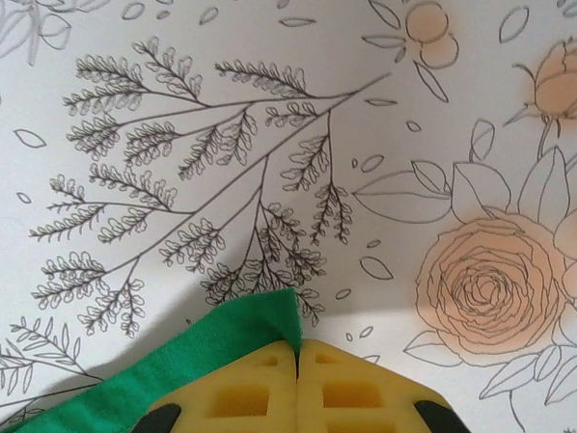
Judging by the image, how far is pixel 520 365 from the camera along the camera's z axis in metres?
0.102

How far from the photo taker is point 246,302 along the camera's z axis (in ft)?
0.350

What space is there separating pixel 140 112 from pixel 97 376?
3.20 inches

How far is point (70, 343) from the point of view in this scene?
115mm

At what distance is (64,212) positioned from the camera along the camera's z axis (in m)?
0.111

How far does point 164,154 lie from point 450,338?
0.310ft

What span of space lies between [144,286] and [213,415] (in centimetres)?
5.7

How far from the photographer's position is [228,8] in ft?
0.328

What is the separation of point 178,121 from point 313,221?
4.7cm

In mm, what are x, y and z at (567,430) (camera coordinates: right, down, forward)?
(77, 59, 102)

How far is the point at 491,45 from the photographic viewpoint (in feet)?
0.309

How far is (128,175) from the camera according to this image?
0.108 m

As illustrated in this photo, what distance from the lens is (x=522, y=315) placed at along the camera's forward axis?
0.330ft

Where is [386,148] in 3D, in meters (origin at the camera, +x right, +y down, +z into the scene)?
(0.026, -0.018, 0.100)

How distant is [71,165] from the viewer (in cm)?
10.9

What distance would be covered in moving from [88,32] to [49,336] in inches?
3.59

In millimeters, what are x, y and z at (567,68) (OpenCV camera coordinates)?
(70, -37, 93)
